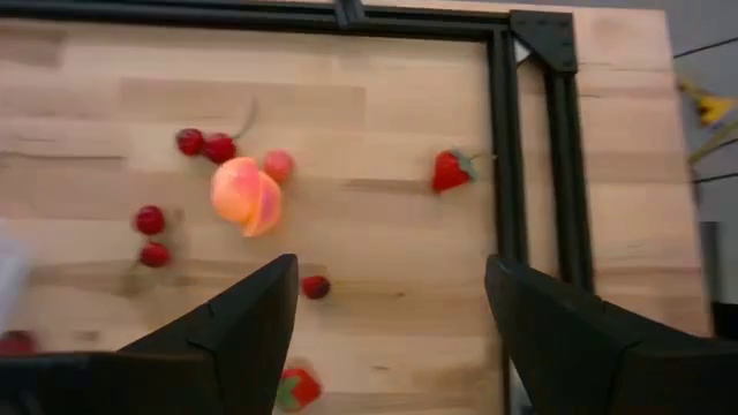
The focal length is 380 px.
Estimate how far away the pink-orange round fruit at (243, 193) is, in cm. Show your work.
Physical size ≈ 6.1 cm
Opposite edges: (218, 168), (273, 224)
Apparent size = √((273 - 218)² + (224 - 168)²) = 78 px
Distance from the camera = focal length × physical size / apparent size = 380 × 6.1 / 78 = 29.7 cm
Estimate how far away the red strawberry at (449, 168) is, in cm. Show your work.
Physical size ≈ 3.4 cm
Opposite edges: (433, 174), (470, 161)
Apparent size = √((470 - 433)² + (174 - 161)²) = 39 px
Distance from the camera = focal length × physical size / apparent size = 380 × 3.4 / 39 = 33.1 cm
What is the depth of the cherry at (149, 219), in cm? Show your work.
Physical size ≈ 2.3 cm
Opposite edges: (149, 205), (149, 234)
Apparent size = 234 - 205 = 29 px
Distance from the camera = focal length × physical size / apparent size = 380 × 2.3 / 29 = 30.1 cm
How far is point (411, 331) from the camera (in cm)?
31.8
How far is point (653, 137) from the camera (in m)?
0.35
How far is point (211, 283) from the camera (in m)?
0.31
